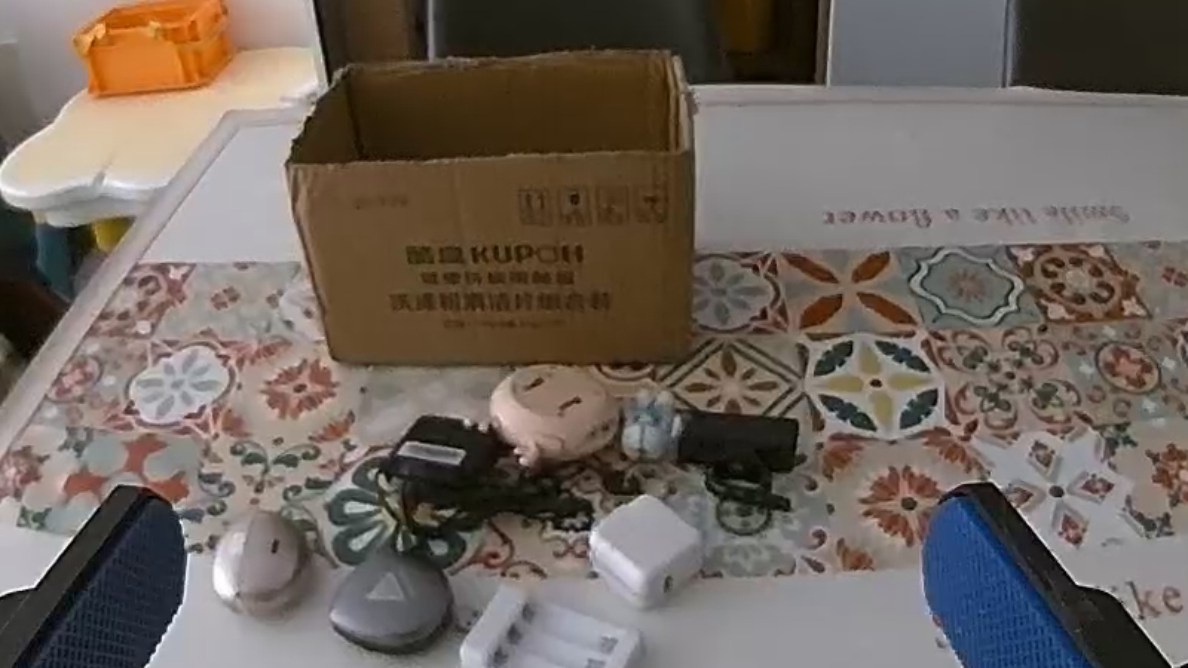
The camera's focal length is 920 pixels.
Choose which is longer in real life, the brown cardboard box @ (477, 208) or the mouse.
Answer:
brown cardboard box
How do I get the mouse @ (262, 557) to the location of the brown cardboard box @ (477, 208)? Answer in camera directions: left/right, up/down, forward/back. Report lengths in centimetres. Count right and down and forward as positive.
Answer:
[10.4, -17.7, 8.3]
